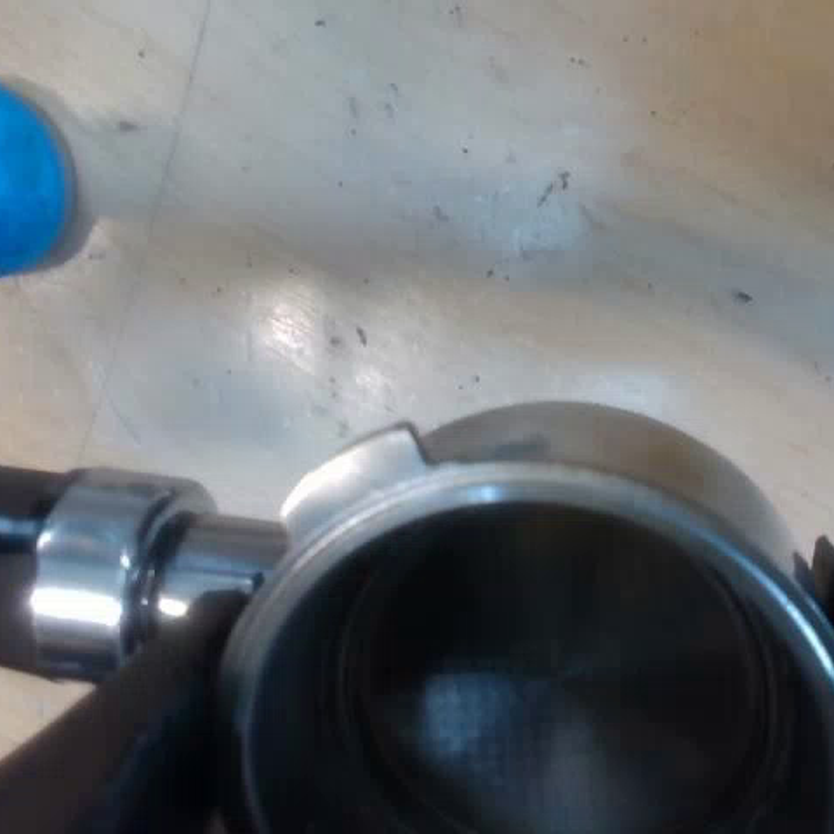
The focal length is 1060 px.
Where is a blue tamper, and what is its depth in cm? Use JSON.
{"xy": [6, 174], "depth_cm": 25.5}
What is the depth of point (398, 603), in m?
0.125
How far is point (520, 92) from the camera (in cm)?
25.5
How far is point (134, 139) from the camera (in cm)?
27.0
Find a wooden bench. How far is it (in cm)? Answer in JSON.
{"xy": [647, 209], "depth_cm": 25.9}
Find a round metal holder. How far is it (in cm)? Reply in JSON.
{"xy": [544, 461], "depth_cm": 9.6}
